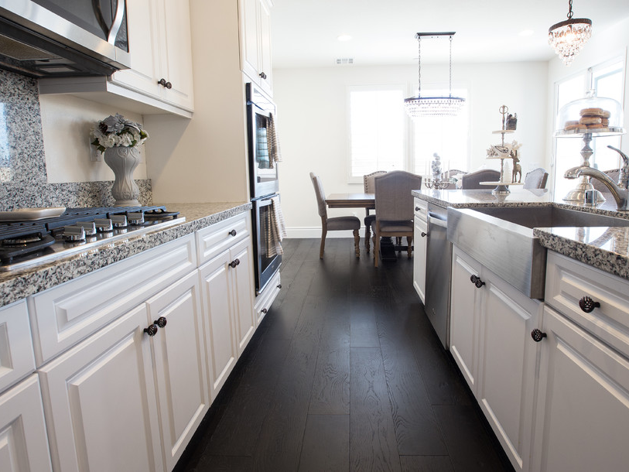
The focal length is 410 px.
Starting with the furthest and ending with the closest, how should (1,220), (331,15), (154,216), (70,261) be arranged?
(331,15)
(154,216)
(1,220)
(70,261)

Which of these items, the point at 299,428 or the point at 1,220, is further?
the point at 299,428

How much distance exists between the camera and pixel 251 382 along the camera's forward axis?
2.04 meters

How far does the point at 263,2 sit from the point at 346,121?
11.3 feet

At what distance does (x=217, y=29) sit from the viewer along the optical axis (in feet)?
7.40

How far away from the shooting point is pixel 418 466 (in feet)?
4.64

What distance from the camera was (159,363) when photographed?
4.07 feet

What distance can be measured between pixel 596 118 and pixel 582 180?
0.28m

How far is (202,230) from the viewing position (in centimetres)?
161

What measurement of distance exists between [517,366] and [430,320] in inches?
55.7

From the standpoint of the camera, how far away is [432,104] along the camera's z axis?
4.71m

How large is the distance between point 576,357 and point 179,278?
3.87 feet

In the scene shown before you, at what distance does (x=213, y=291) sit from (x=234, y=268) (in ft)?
1.05

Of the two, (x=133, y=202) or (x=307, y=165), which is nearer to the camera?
(x=133, y=202)

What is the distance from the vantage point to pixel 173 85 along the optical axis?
2.05 m

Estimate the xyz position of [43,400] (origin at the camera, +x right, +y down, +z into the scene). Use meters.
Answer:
(-0.50, 0.30, 0.77)

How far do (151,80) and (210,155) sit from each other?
590 mm

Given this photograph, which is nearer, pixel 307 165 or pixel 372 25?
pixel 372 25

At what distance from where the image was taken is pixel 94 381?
926mm

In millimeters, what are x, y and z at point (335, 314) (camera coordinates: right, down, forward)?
(156, 575, 2981)

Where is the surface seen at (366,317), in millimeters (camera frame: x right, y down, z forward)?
(372, 581, 2888)

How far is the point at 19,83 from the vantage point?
1.54 meters

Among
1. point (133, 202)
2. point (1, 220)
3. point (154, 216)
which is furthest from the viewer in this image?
point (133, 202)
